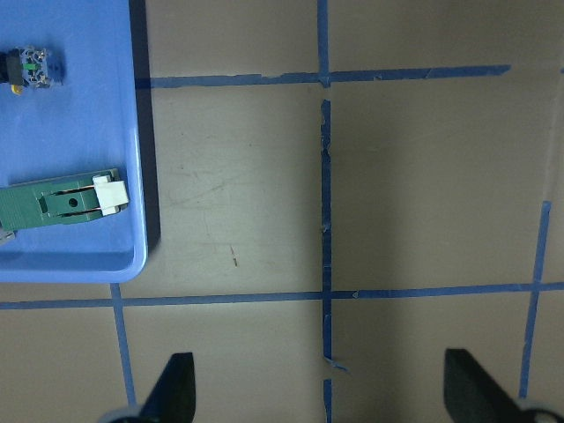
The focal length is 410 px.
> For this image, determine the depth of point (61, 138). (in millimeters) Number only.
421
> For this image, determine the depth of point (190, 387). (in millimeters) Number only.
142
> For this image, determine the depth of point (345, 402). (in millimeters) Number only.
507
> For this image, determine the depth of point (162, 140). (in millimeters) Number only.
423
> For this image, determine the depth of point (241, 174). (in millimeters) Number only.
433
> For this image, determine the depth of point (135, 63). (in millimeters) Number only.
390
